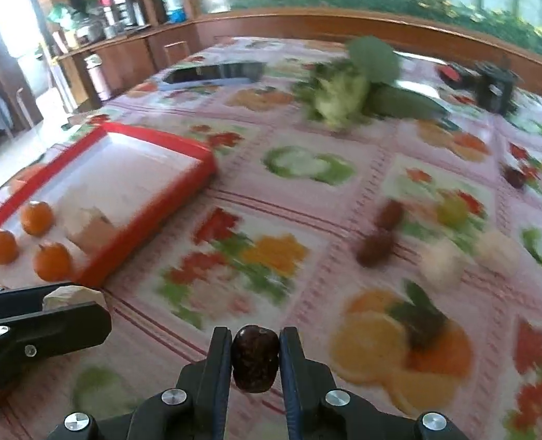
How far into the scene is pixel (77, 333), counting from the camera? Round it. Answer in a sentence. Relative to the camera, pixel (77, 333) sits at a depth of 4 inches.
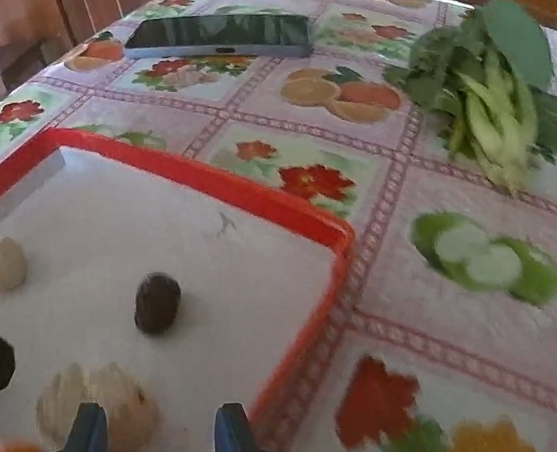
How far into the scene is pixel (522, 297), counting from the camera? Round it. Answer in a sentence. Relative to the camera, pixel (522, 297) sits at a depth of 8 inches.
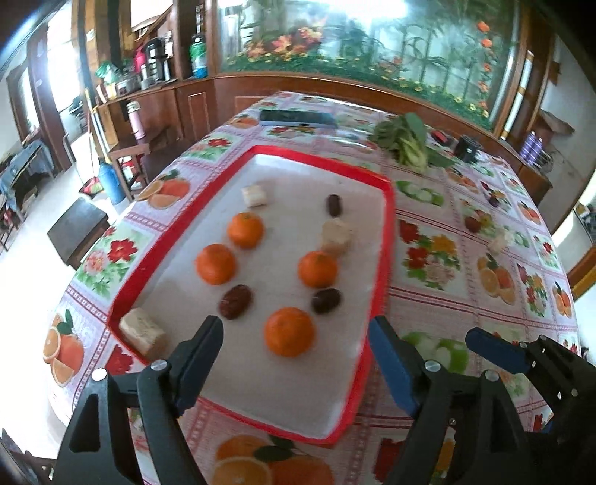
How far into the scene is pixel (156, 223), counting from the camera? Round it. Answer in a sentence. Relative to the camera, pixel (156, 223) sits at a depth of 9 inches.
